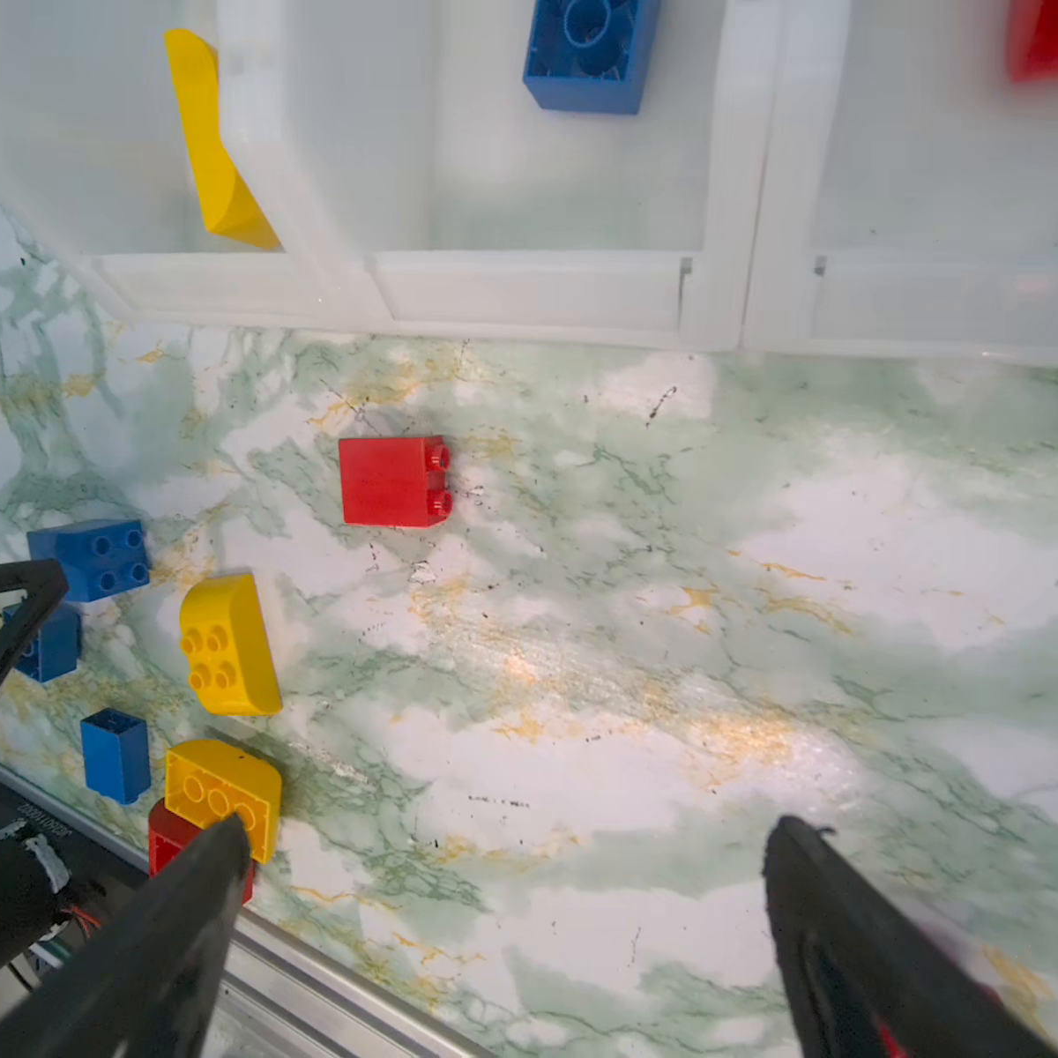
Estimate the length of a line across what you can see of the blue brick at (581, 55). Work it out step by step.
True span ≈ 3.4 cm
Edge pixels: (527, 53), (649, 58)
Span in pixels = √((649 - 527)² + (58 - 53)²) = 122 px
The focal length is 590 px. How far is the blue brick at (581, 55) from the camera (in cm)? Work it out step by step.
Depth = focal length × true span / span in pixels = 590 × 3.4 / 122 = 16.4 cm
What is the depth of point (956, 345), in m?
0.14
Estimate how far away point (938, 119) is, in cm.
15.8
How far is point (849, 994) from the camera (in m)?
0.07
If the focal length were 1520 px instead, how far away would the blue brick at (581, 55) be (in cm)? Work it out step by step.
Depth = focal length × true span / span in pixels = 1520 × 3.4 / 122 = 42.4 cm
